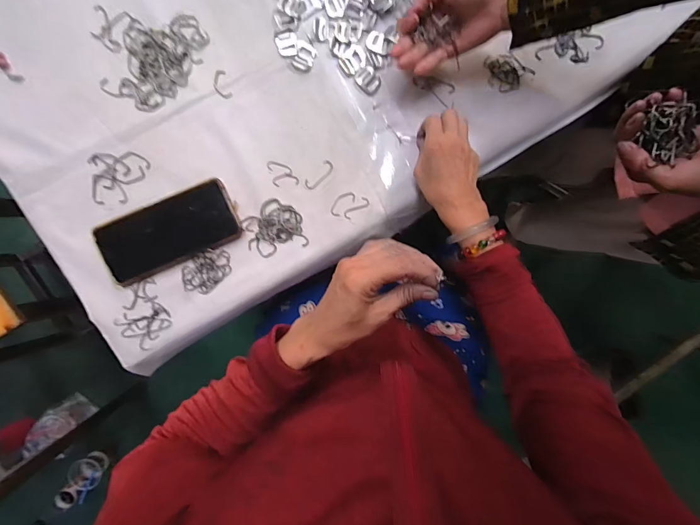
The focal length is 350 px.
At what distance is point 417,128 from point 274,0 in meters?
0.237

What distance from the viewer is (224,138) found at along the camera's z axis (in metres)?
0.444

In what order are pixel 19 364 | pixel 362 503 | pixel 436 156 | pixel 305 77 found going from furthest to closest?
pixel 19 364, pixel 305 77, pixel 436 156, pixel 362 503

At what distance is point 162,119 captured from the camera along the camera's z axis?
17.31 inches

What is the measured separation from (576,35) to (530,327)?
0.406m

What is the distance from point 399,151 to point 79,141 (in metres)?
0.394

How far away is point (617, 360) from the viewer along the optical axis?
1.296 metres

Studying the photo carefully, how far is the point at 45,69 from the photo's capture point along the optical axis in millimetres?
426

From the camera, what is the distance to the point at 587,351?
1.333 m

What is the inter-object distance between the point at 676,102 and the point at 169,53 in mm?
548

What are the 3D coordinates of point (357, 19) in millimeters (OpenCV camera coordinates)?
(10, -305, 445)

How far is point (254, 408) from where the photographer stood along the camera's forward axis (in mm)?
329

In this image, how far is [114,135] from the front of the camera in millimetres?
434

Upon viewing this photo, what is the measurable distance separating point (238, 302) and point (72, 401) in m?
1.087

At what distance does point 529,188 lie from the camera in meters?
1.187

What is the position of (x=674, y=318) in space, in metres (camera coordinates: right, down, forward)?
(1.039, 0.178, 1.134)

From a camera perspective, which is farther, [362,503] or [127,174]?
[127,174]

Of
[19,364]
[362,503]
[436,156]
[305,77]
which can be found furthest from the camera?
[19,364]

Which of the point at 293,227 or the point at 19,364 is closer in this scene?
the point at 293,227

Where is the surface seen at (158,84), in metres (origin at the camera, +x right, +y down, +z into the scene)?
(-0.236, -0.219, 0.436)

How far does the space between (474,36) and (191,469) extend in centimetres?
50.7

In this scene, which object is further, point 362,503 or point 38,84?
point 38,84

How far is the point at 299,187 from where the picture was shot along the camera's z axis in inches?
18.03
